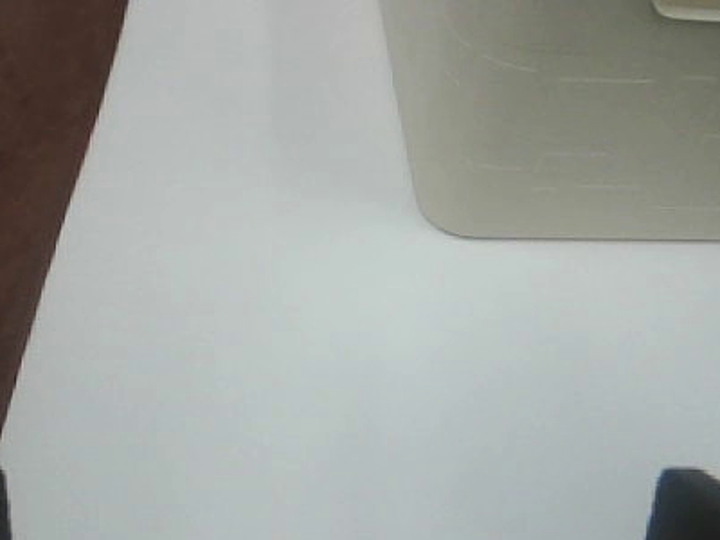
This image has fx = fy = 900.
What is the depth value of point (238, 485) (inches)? 16.1
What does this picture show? A white surface with a flat, scratched, grey-beige plate with a rounded corner at the upper right, a dark brown area along the left edge, and dark gripper tips at the bottom corners.
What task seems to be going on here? Unclear; nothing is being held.
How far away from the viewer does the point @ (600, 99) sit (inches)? 17.0
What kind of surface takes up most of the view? A plain white tabletop.
